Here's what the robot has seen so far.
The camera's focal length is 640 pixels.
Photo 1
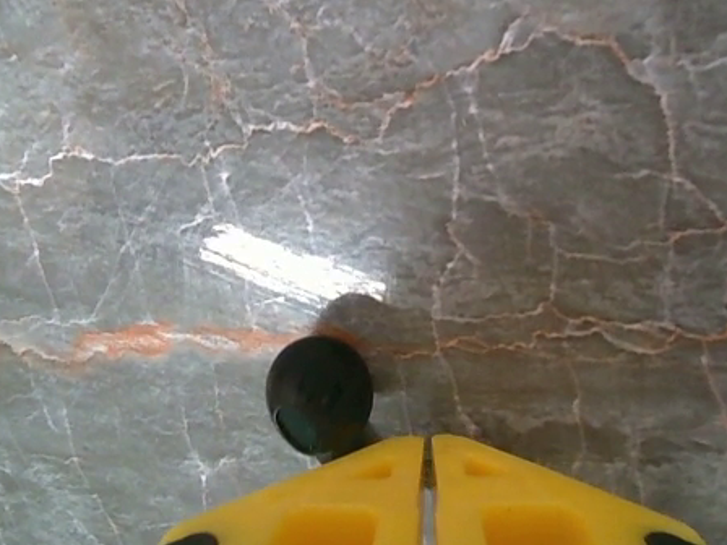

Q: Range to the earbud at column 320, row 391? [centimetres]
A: I'd say 8.9 centimeters.
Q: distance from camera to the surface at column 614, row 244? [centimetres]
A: It's roughly 7.5 centimeters from the lens.
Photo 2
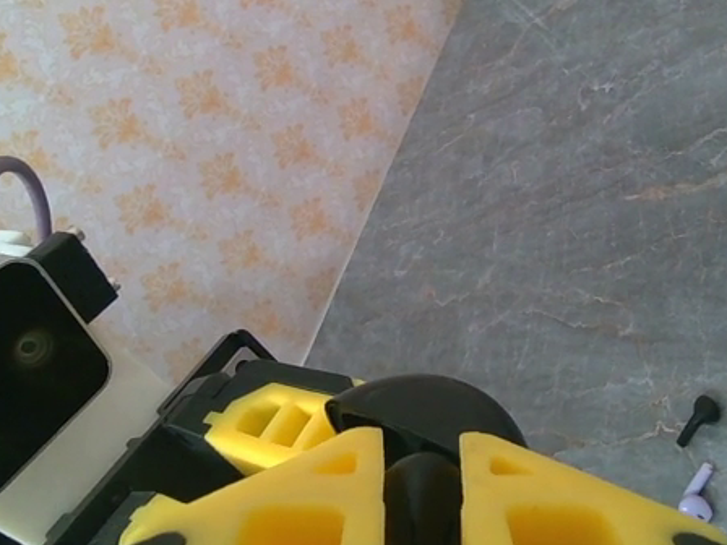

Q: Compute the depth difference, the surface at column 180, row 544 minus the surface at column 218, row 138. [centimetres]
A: Around -67.9 centimeters, I think.
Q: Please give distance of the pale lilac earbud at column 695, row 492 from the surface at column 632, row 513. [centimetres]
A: Just about 32.2 centimeters.
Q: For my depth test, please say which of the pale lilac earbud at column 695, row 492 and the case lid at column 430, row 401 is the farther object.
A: The pale lilac earbud, it's more distant.
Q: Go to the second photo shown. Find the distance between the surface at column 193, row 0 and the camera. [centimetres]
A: Depth: 70.2 centimeters.
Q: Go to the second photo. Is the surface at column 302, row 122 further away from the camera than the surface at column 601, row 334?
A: yes
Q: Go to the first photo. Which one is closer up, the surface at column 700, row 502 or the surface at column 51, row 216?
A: The surface at column 700, row 502.
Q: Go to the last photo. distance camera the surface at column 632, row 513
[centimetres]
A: About 6.7 centimeters.
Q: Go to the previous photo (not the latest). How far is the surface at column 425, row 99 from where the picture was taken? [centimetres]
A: Roughly 7.6 centimeters from the viewpoint.
